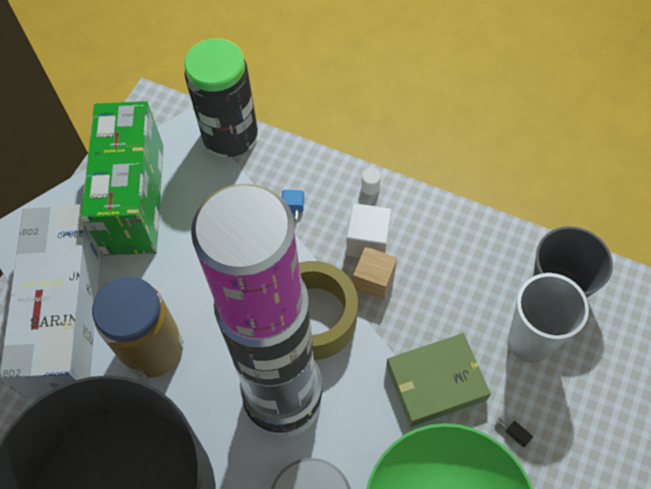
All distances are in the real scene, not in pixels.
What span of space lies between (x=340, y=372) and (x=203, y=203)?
42.0 centimetres

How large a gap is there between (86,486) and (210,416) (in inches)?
5.75

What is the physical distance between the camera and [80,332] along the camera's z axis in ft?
2.784

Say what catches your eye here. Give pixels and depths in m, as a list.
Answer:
- cup (574, 257): 0.897 m

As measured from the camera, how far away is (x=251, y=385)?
0.698m

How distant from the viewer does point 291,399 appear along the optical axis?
0.736 m

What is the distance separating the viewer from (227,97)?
89.1 centimetres

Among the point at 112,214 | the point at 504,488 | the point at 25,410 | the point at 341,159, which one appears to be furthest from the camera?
the point at 341,159

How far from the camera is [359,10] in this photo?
6.664 ft

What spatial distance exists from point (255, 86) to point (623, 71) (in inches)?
36.18

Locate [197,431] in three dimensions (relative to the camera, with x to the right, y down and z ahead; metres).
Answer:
(-0.140, 0.204, 0.843)

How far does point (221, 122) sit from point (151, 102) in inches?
6.59

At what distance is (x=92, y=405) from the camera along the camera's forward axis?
81.3 cm

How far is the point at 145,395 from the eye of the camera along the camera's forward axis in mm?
786

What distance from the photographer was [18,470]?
76.9 centimetres

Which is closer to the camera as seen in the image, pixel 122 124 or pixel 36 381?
pixel 36 381

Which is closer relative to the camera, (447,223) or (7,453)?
(7,453)

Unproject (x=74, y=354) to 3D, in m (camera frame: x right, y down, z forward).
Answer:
(-0.267, 0.117, 0.822)
